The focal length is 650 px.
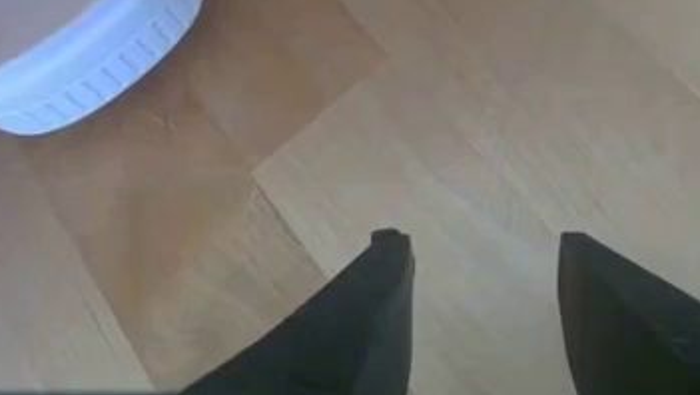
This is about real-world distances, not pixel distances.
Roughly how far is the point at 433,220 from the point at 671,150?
2.27 inches

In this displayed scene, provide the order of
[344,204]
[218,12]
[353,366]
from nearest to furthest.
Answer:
[353,366] < [344,204] < [218,12]

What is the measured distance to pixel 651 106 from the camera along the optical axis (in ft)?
0.476

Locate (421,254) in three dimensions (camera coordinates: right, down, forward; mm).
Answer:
(17, 13, 152)

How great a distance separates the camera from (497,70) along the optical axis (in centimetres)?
15.9

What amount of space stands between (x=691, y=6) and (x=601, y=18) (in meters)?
0.022

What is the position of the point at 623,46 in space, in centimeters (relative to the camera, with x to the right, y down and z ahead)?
(6.8, -3.7, 15.1)

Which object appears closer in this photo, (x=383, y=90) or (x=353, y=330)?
(x=353, y=330)

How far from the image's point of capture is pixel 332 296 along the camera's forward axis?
8.1 centimetres

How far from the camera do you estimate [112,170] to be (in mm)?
182

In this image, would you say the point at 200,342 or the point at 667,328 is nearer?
the point at 667,328

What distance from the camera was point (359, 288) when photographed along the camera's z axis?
0.082 m

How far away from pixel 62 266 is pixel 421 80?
105 mm

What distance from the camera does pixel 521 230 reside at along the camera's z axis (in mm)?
146

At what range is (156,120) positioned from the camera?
0.183 metres

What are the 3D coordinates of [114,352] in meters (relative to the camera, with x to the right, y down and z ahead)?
(-0.057, 0.037, 0.167)

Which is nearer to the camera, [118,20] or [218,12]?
[118,20]

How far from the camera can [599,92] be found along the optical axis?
150mm

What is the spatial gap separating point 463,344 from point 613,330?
2.65 inches

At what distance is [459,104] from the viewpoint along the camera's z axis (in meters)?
0.159

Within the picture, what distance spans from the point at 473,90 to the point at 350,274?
0.087 metres

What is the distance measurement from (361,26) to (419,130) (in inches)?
1.38

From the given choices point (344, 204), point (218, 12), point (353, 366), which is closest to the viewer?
point (353, 366)
